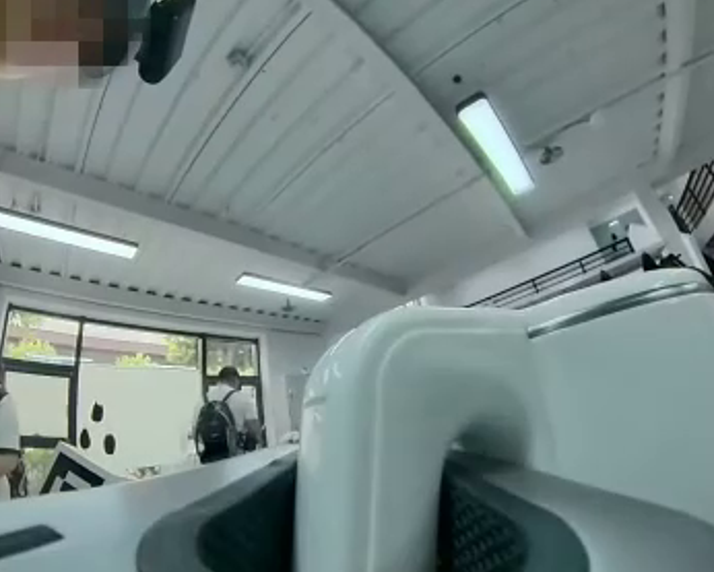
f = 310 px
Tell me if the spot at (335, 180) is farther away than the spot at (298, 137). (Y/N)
Y
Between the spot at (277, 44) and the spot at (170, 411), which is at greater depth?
the spot at (170, 411)
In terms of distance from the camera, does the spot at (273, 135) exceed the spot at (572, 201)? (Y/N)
N
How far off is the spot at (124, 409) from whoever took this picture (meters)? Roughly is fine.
3.3 meters
